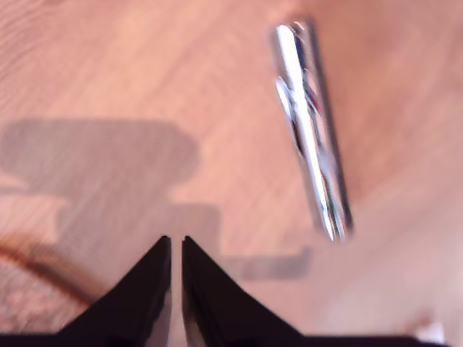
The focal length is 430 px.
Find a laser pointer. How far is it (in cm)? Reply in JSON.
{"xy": [311, 139], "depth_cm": 21.0}
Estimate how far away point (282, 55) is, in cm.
19.2
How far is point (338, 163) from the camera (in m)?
0.220
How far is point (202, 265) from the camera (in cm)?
10.8
